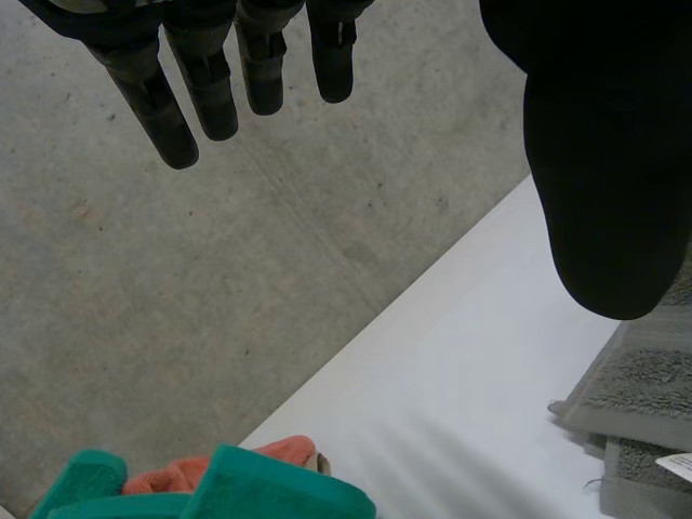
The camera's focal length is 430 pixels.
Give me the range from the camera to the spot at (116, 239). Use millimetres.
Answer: 605 millimetres
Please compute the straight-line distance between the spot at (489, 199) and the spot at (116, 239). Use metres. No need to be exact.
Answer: 0.63 metres
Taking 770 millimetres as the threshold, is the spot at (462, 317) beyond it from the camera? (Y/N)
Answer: N
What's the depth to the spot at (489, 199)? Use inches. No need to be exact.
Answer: 31 inches
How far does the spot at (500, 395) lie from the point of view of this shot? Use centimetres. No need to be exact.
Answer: 35 centimetres
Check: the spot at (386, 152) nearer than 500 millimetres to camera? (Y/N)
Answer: N
